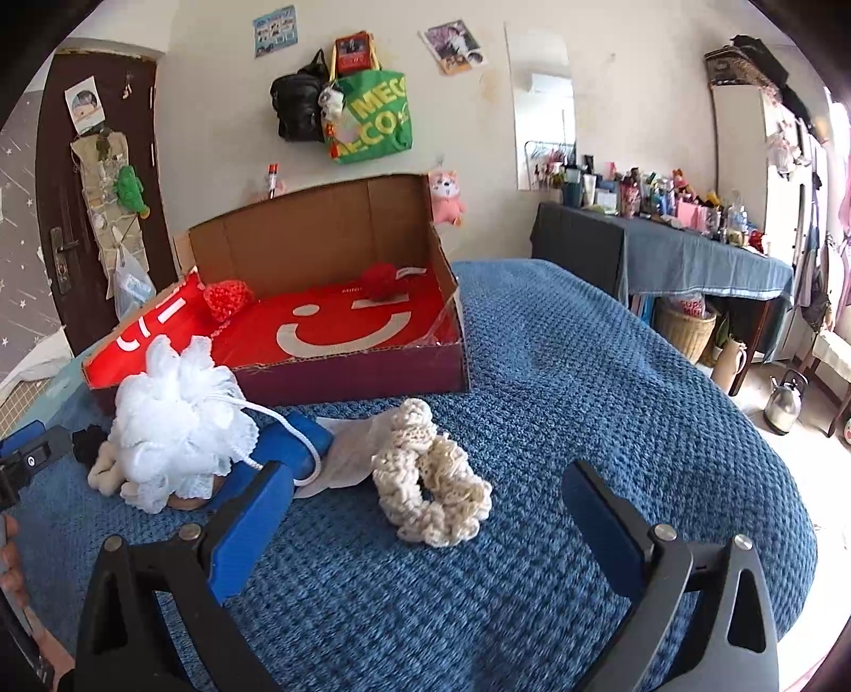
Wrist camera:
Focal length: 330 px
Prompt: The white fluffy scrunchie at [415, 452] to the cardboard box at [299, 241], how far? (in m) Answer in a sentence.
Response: The white fluffy scrunchie at [415, 452] and the cardboard box at [299, 241] sit about 0.360 m from each other.

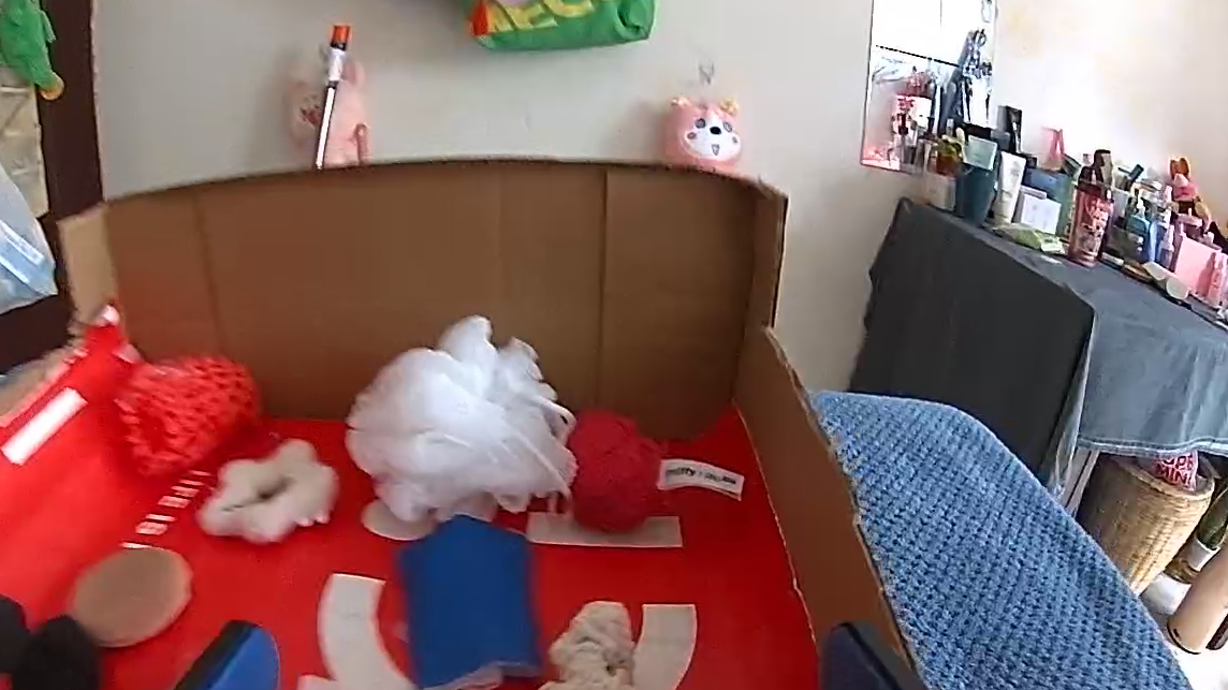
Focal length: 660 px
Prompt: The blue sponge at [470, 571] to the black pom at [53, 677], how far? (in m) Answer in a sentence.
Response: The blue sponge at [470, 571] and the black pom at [53, 677] sit about 0.154 m from each other.

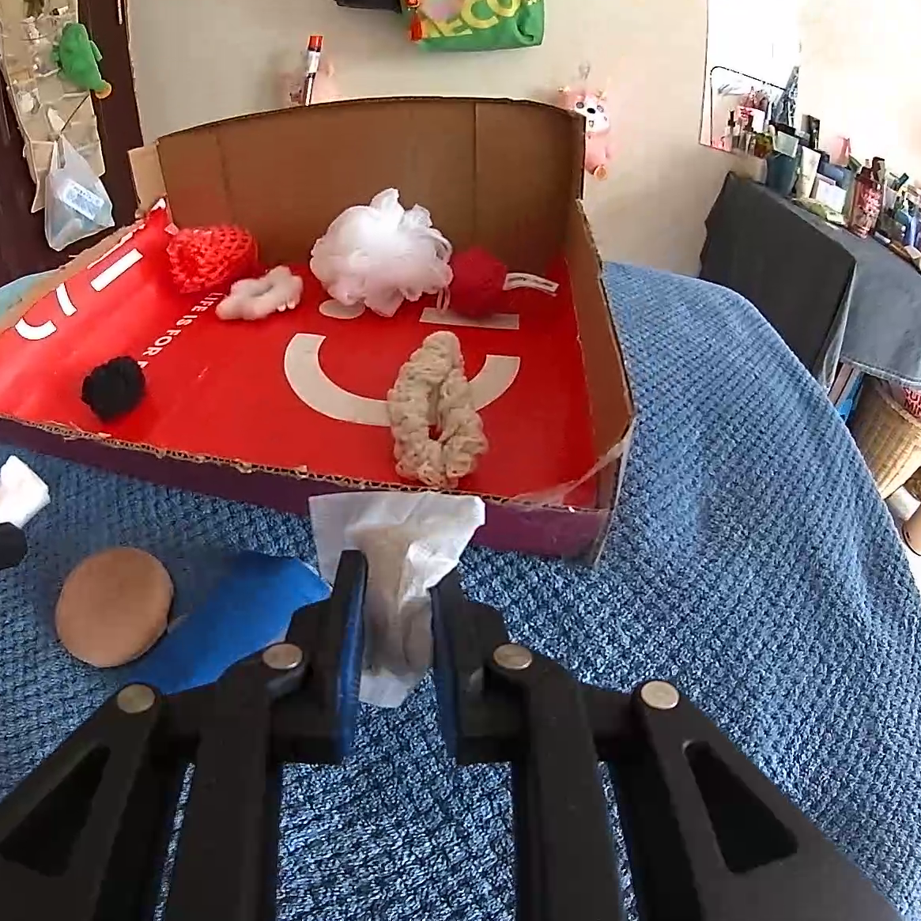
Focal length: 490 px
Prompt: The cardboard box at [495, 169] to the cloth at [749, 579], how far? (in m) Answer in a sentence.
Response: The cardboard box at [495, 169] and the cloth at [749, 579] sit about 0.301 m from each other.

